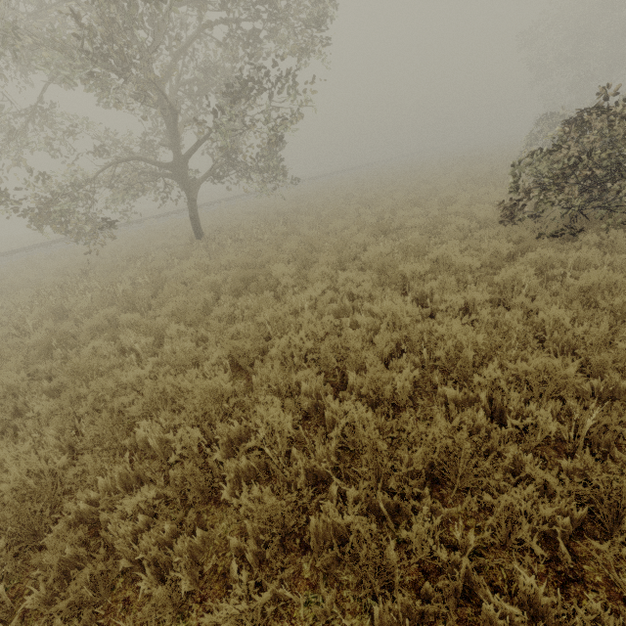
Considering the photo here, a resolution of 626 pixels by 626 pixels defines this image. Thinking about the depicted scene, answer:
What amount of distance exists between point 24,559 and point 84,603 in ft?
3.35

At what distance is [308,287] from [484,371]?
4.57m

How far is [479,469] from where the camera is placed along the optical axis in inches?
105

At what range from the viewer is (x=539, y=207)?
7496mm

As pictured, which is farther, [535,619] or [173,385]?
[173,385]

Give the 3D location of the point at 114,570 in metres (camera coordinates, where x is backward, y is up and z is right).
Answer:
(-2.75, -2.27, -1.74)

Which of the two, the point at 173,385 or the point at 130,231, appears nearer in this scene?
the point at 173,385

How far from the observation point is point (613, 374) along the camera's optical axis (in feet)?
11.3

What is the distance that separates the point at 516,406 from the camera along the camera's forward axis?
3.34 meters

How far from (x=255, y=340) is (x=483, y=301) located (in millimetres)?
4115

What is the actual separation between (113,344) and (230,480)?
4.99 metres

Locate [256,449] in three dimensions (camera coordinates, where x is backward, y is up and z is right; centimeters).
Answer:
(-336, -146, -60)

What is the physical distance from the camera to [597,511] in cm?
252

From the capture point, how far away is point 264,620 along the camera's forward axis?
2.22 meters

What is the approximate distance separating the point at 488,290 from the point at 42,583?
7.01 m

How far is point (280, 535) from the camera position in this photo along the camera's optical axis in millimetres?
2707

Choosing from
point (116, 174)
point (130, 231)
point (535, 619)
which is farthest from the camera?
point (130, 231)

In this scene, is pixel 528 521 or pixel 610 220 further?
pixel 610 220

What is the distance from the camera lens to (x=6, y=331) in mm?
7887

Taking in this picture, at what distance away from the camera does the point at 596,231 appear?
7152 mm

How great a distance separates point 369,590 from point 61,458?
3.48 metres

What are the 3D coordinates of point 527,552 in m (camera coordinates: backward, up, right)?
(-2.41, -1.84, 1.65)

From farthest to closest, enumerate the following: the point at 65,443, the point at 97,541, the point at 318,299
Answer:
the point at 318,299
the point at 65,443
the point at 97,541
